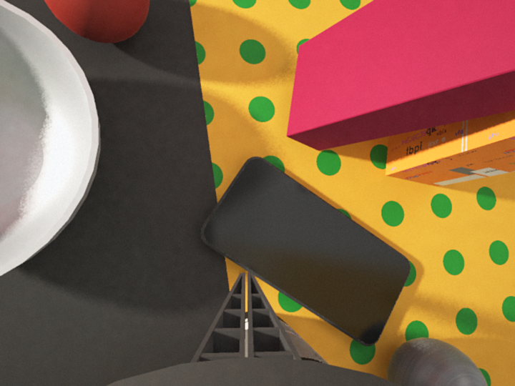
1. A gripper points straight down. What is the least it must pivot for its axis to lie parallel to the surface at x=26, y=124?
about 87 deg
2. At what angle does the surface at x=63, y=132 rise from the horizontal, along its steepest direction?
about 36 deg
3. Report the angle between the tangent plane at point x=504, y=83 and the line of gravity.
about 0 deg
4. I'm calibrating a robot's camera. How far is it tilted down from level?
about 76 deg
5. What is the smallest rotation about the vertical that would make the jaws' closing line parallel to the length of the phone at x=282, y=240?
about 33 deg
